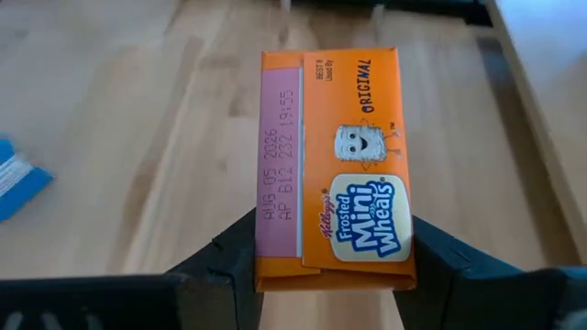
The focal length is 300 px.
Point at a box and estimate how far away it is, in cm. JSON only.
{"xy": [333, 230], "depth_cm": 7.7}
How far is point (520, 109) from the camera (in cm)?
29.1
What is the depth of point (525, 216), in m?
0.24
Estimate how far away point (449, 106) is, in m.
0.29
